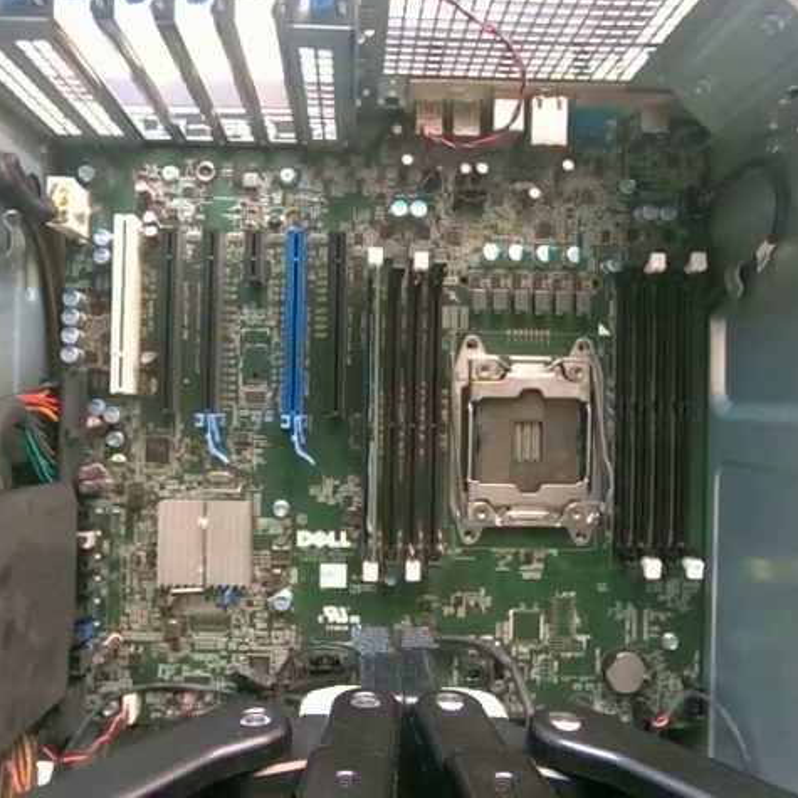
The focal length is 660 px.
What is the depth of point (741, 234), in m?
0.31
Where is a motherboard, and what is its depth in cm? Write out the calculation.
Position in the image: (367, 382)
Edge pixels: (88, 421), (699, 421)
Size in the image = 699 - 88 = 611 px
Actual size: about 30.3 cm
Depth = focal length * actual size / size in the image = 660 * 30.3 / 611 = 32.7 cm
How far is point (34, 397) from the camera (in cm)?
29.0
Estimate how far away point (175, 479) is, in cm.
32.9
